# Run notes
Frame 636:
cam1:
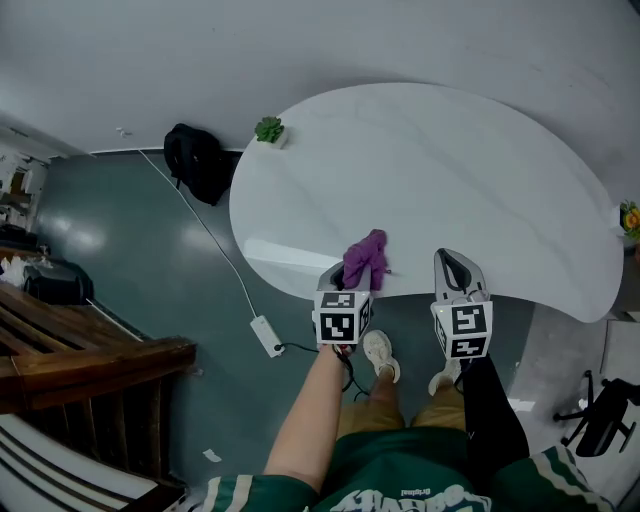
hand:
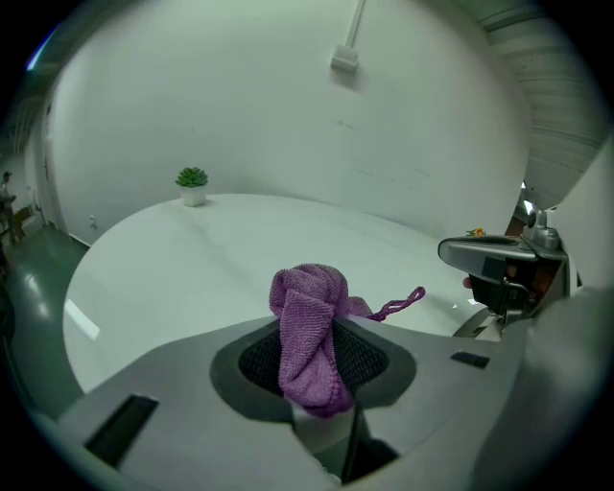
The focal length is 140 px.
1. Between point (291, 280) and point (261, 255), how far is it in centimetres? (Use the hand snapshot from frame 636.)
12.5 centimetres
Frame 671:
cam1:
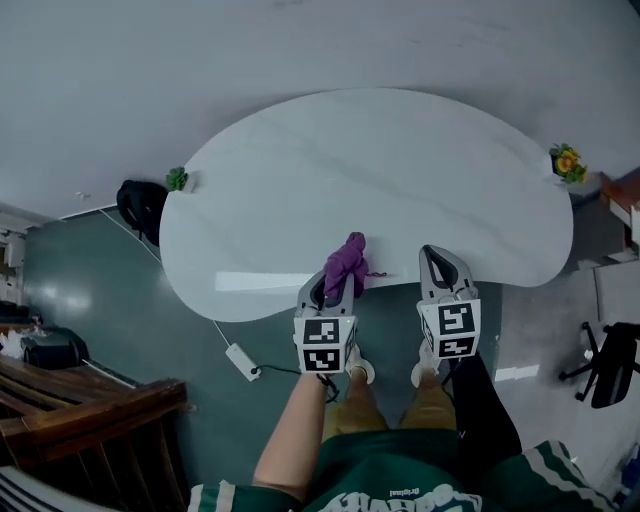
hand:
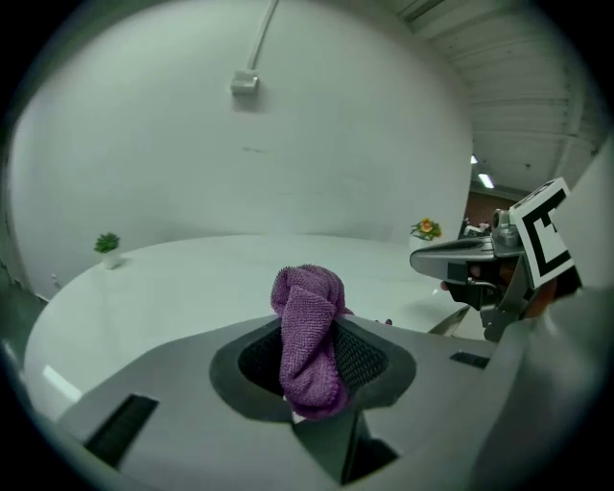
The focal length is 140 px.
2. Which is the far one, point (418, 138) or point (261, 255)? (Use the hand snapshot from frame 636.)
point (418, 138)
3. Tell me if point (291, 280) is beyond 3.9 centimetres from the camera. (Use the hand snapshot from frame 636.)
yes
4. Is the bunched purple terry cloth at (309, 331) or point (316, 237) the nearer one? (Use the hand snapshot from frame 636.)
the bunched purple terry cloth at (309, 331)
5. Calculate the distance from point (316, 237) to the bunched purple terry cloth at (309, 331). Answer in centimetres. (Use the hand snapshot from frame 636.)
22.5 centimetres
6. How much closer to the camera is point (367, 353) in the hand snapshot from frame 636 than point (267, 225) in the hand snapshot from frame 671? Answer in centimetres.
49.4 centimetres
